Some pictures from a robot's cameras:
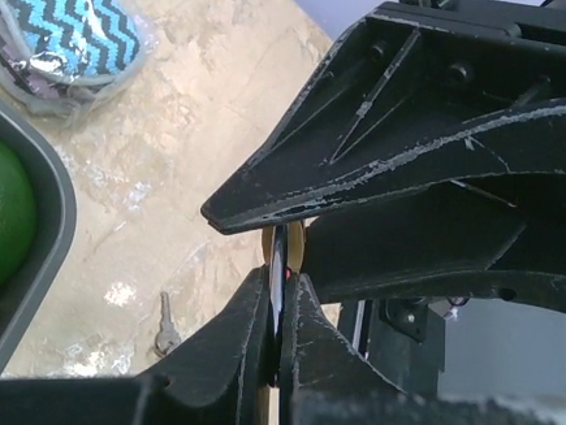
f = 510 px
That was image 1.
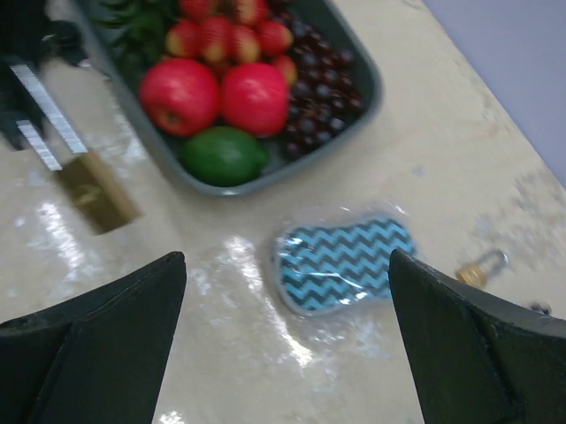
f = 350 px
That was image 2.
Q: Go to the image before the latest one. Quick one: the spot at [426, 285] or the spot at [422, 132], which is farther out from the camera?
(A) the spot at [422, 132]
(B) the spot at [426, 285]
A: (B) the spot at [426, 285]
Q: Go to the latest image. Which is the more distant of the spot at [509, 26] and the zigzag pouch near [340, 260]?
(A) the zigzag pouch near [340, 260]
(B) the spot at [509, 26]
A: (B) the spot at [509, 26]
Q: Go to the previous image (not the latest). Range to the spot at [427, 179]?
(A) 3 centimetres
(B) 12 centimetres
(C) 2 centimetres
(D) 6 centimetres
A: (B) 12 centimetres
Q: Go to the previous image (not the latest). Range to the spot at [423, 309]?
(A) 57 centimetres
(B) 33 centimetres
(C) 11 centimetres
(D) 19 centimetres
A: (A) 57 centimetres
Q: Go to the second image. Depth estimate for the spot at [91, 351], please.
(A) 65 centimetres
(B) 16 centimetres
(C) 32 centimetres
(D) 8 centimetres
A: (D) 8 centimetres
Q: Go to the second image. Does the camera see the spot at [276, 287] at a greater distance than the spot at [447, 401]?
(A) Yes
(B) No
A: (A) Yes
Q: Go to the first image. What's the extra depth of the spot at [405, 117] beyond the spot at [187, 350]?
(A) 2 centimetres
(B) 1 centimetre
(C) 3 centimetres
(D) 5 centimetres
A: (D) 5 centimetres
